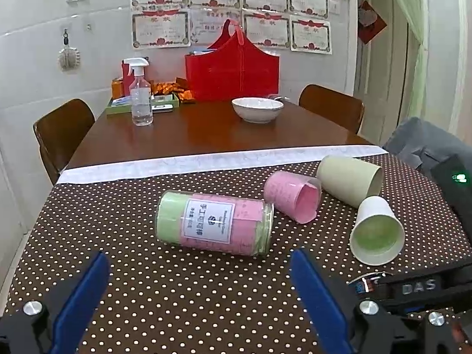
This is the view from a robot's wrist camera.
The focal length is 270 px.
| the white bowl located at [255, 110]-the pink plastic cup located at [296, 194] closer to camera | The pink plastic cup |
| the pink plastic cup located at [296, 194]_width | 60 mm |
